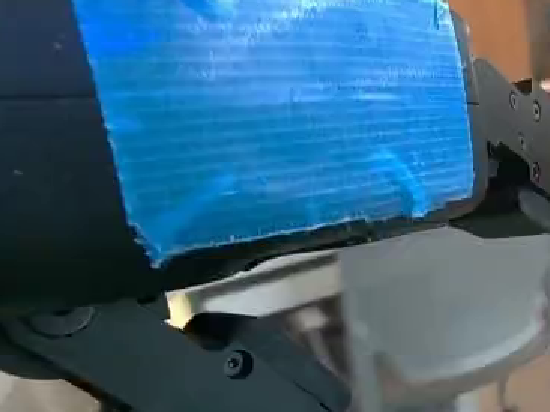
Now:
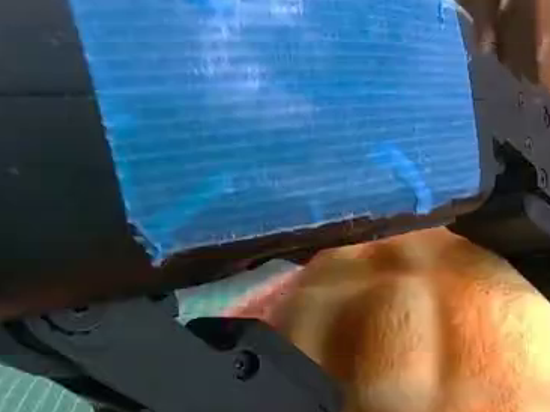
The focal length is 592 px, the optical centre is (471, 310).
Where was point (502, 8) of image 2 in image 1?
out of view
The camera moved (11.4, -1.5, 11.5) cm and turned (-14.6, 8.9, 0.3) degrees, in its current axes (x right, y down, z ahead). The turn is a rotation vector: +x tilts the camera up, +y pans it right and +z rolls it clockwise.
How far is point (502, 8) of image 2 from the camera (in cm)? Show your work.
Same point in image 1: out of view, so can't triangulate
Estimated depth ≈ 242.9 cm
